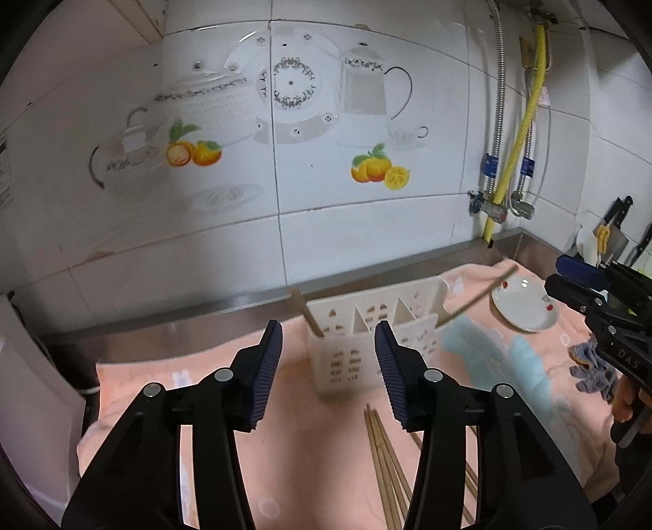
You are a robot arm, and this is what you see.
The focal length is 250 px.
In this image, the depth of the spot at (497, 323) is roughly 42.2 cm.
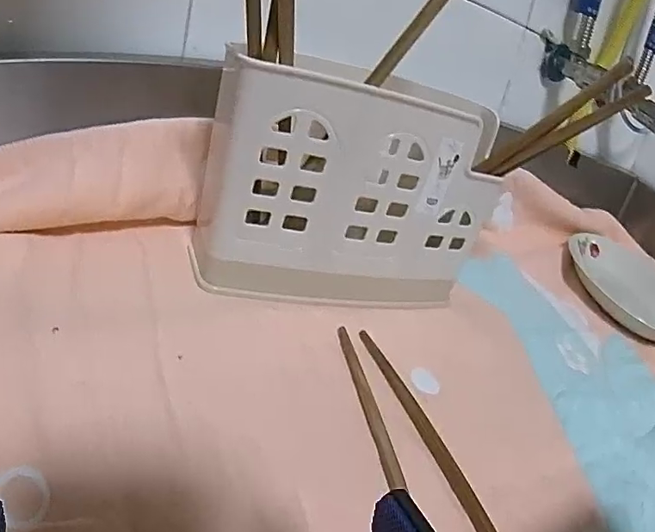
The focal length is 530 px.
In this image, the depth of the spot at (228, 488) is roughly 20.1 cm.
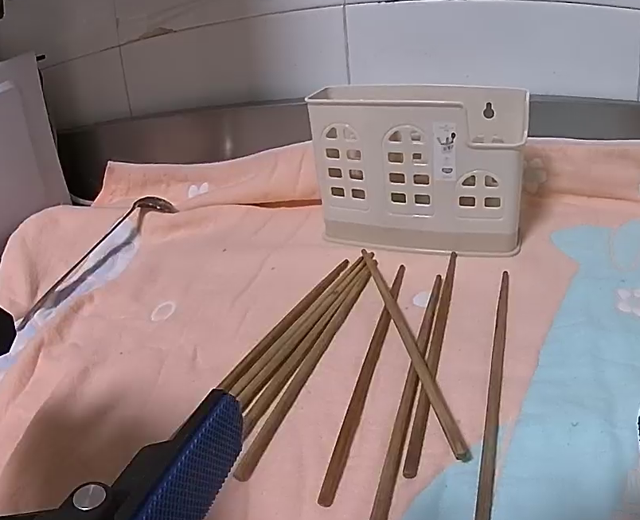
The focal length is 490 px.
In this image, the depth of the spot at (364, 185) is roughly 43.9 cm.
